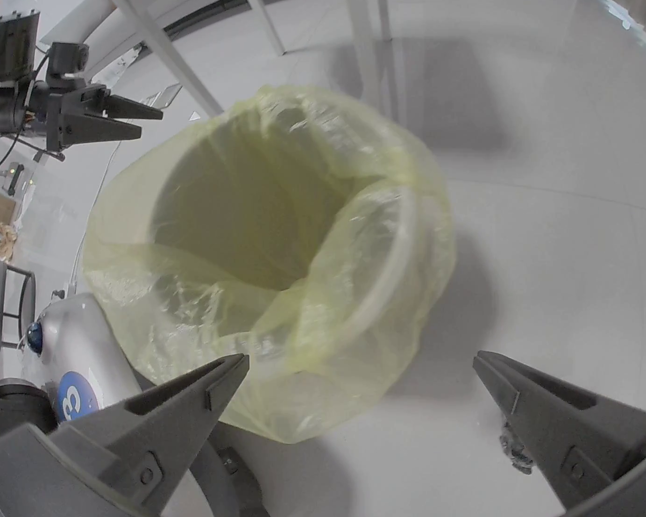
Q: Of the spot at pixel (527, 72) and the spot at pixel (522, 305), which lies nearer to the camera?
A: spot at pixel (522, 305)
Q: What's the camera depth reading for the spot at pixel (390, 297) (millimeters)? Just the number.
A: 124
Q: need distance the spot at pixel (527, 72) to the spot at pixel (390, 297)
(in millimeters) Just the number.
A: 687
Q: How far away from the viewer does the spot at pixel (574, 226) sit (millimeters)? Just the number.
A: 269
Q: Does the spot at pixel (337, 51) fall at a range of less than 300 millimeters from the camera?
A: Nope.
Q: Where along the depth axis is the spot at pixel (298, 222), counting from the camera (millimeters)? Just the number.
A: 303
Q: What is the distance between the spot at pixel (522, 305) and the spot at pixel (337, 51), measured point to point (millimeters)? Just the number.
A: 753
